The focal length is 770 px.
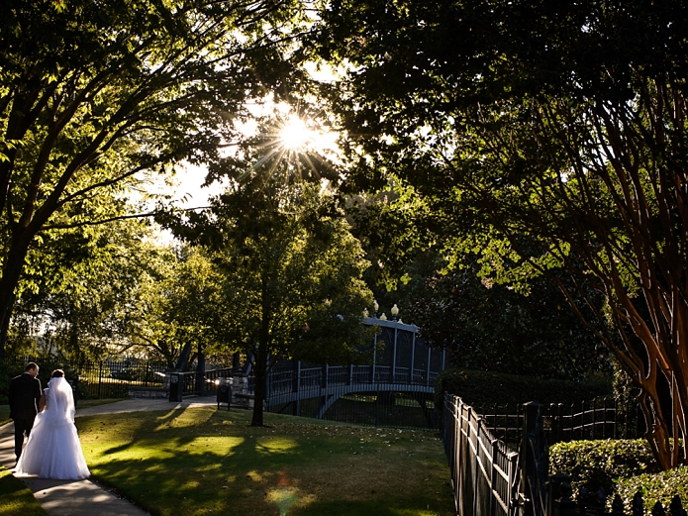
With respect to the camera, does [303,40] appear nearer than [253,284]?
Yes

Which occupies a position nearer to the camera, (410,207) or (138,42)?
(138,42)

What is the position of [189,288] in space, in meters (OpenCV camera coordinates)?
(-4.78, 0.95, 23.85)

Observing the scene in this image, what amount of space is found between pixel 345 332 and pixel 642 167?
12.7 meters

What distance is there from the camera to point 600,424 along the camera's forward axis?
674 inches

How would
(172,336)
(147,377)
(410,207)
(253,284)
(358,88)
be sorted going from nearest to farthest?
(358,88) → (410,207) → (253,284) → (172,336) → (147,377)

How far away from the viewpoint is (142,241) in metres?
24.5

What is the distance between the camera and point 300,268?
2276cm

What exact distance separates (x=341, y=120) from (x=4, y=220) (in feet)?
24.1

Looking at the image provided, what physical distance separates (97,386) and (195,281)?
45.4 ft

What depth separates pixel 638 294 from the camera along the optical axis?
1560 cm

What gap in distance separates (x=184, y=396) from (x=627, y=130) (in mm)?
27140

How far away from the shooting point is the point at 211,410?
27043 millimetres

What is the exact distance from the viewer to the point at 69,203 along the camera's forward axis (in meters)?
12.8

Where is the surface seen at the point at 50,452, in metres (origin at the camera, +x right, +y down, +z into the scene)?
(-5.05, 3.34, 13.27)

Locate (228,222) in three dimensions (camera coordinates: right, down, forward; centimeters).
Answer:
(-154, -47, 1026)

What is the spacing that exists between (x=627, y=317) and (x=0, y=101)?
9072 millimetres

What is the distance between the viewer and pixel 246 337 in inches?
919

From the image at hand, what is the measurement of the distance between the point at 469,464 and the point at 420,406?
42.0 meters

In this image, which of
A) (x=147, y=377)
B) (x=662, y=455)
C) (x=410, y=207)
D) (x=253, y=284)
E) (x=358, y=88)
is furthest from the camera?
(x=147, y=377)

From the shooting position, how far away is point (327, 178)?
9.50 metres

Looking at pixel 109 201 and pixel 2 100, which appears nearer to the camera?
pixel 2 100

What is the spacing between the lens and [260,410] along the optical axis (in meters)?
23.2
